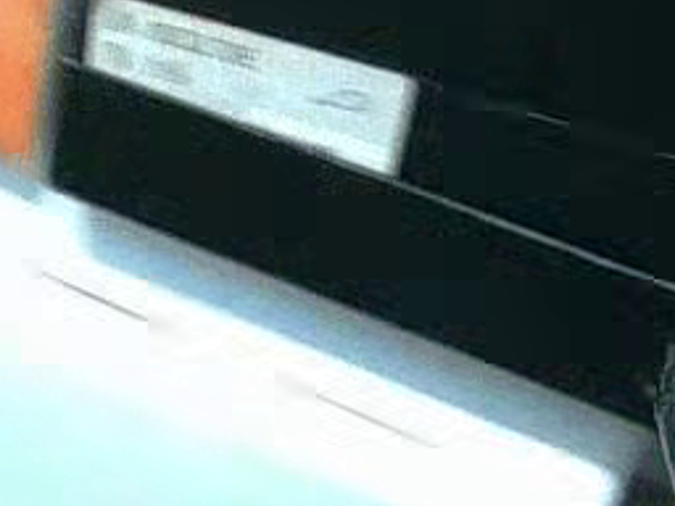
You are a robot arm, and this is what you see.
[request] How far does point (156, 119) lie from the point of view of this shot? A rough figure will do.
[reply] That's 21 centimetres.
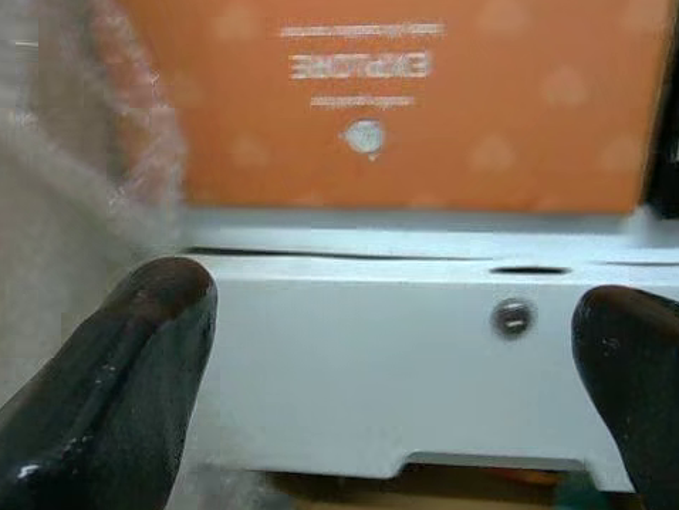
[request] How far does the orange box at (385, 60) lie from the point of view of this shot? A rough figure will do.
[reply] That's 28 centimetres.
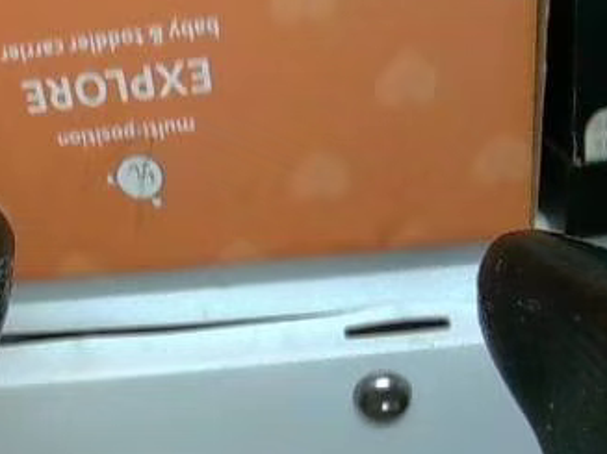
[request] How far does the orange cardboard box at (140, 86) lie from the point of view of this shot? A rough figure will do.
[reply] That's 25 centimetres.
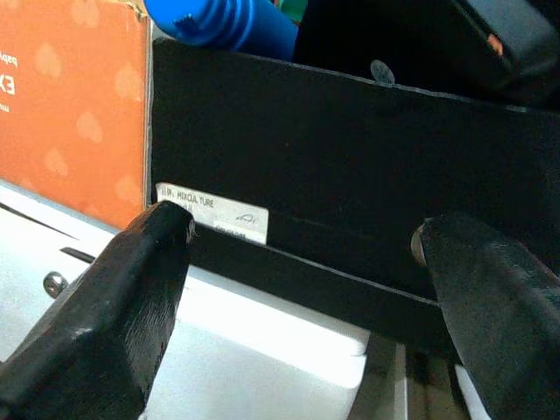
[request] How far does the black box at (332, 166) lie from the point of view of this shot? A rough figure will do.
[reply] That's 14 centimetres.
